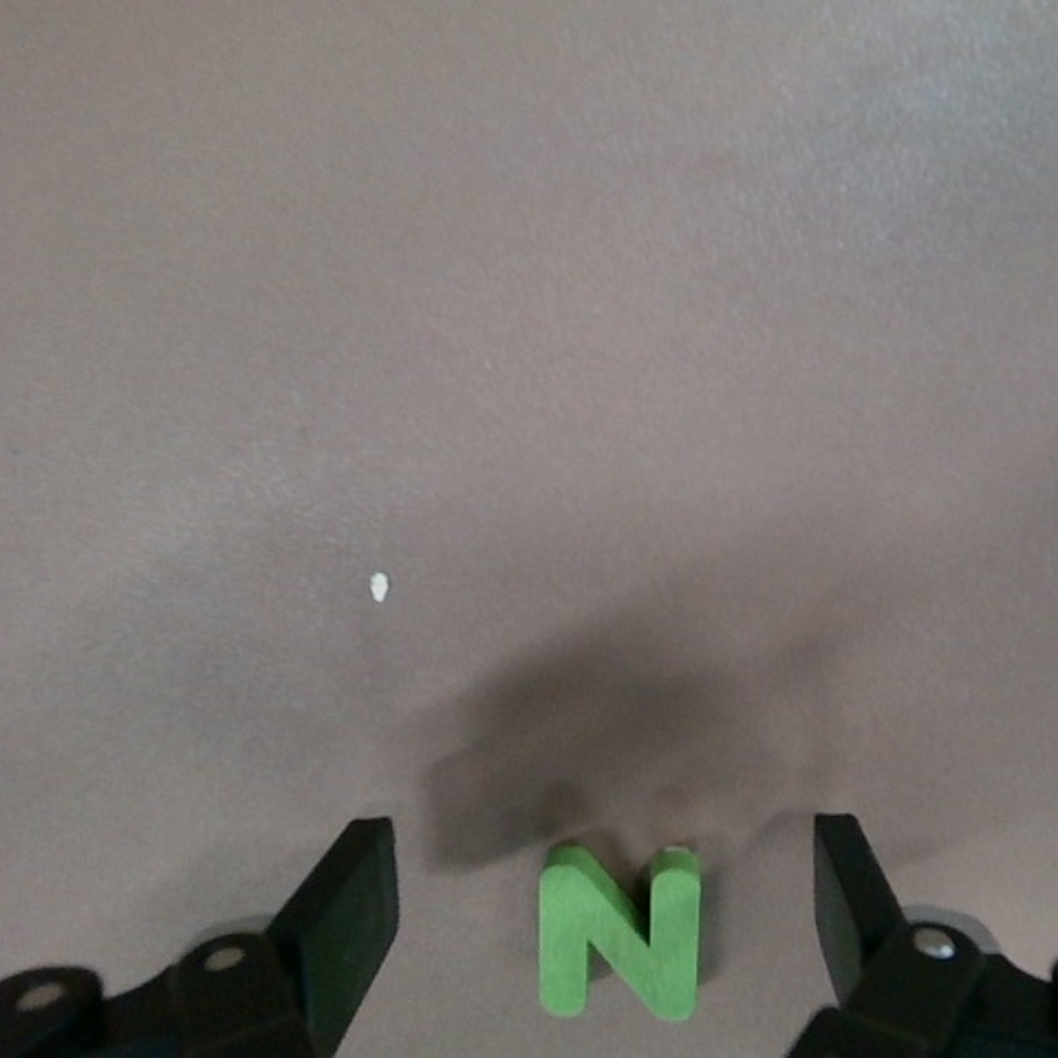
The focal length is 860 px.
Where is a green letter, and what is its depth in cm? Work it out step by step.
Location: (583, 909)
Edge pixels: (542, 931), (698, 935)
Size in the image = √((698 − 542)² + (935 − 931)²) = 156 px
True size ≈ 2.9 cm
Depth = focal length × true size / size in the image = 860 × 2.9 / 156 = 16.0 cm
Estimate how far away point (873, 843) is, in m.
0.160
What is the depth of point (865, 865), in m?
0.130
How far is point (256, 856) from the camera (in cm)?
16.4
